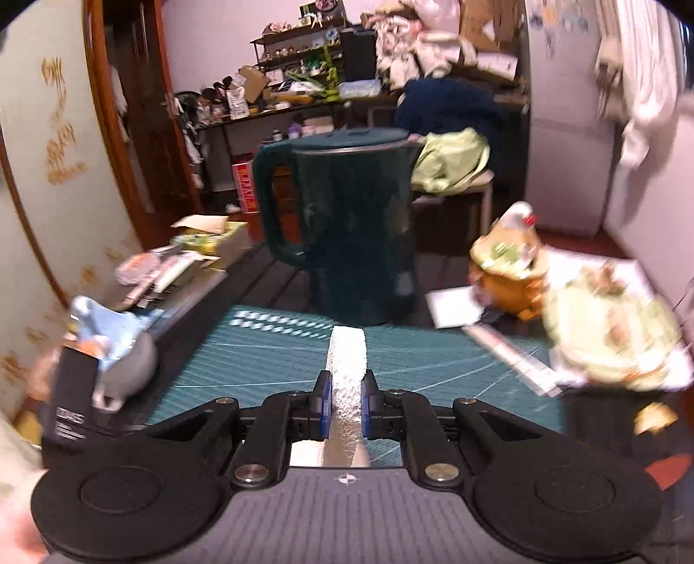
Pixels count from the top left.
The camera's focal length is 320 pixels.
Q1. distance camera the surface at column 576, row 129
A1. about 112.2 cm

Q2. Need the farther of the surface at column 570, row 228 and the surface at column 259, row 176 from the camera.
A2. the surface at column 570, row 228

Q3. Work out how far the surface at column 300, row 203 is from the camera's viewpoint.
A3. about 35.2 cm

